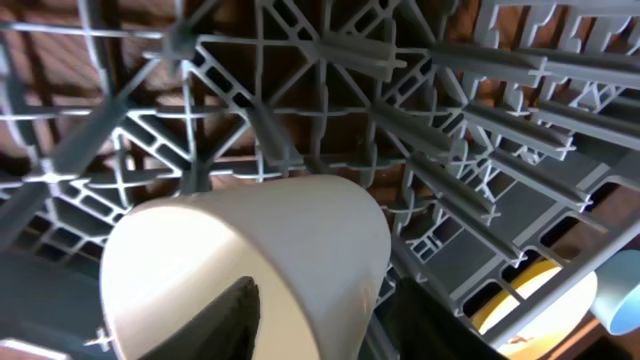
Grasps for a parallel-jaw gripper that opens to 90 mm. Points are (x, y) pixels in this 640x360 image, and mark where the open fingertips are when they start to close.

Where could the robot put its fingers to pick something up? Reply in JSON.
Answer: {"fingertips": [[507, 105], [529, 155]]}

